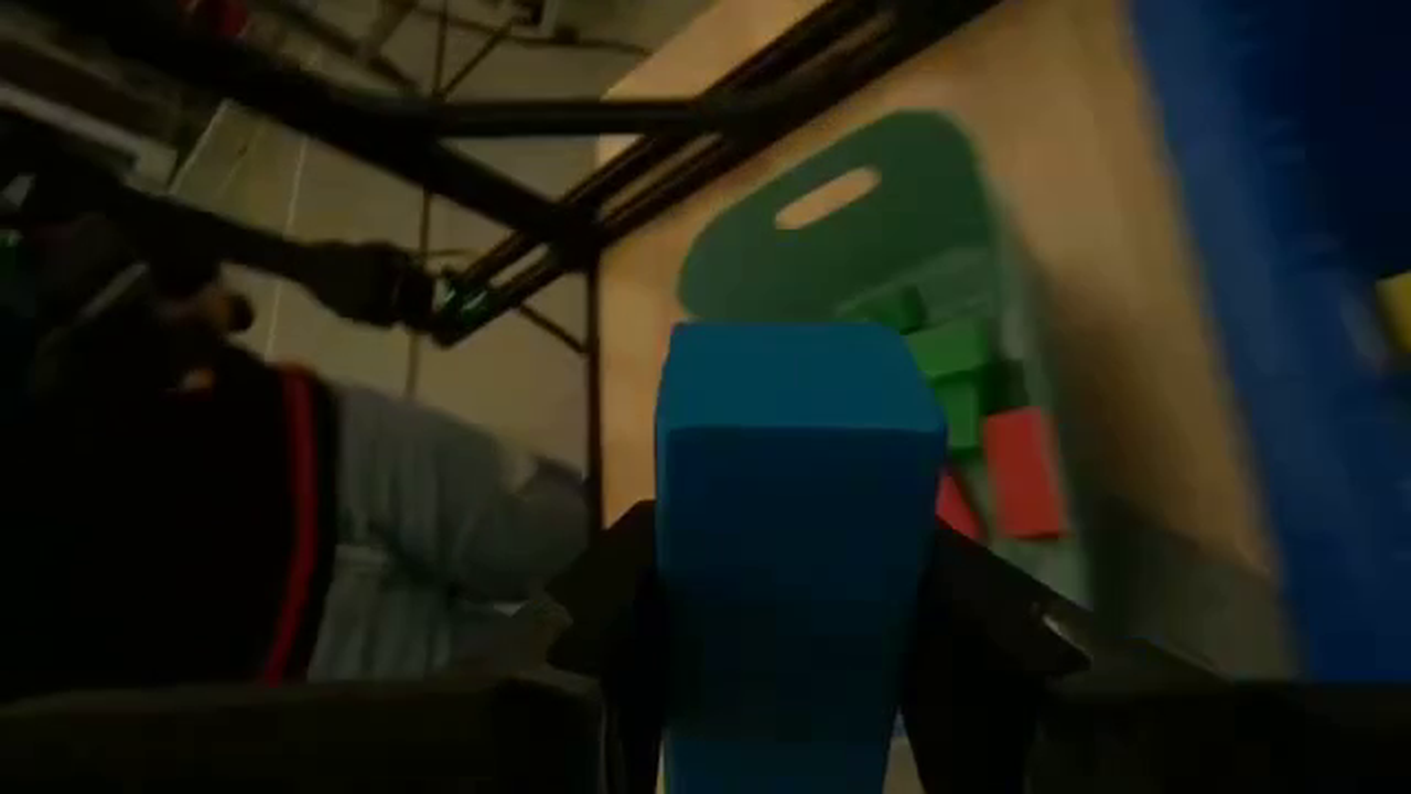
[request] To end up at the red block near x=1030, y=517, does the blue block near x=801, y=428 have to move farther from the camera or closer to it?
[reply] farther
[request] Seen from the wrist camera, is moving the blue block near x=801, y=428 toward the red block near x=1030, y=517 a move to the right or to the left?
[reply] right
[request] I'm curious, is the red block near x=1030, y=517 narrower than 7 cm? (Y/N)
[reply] Y
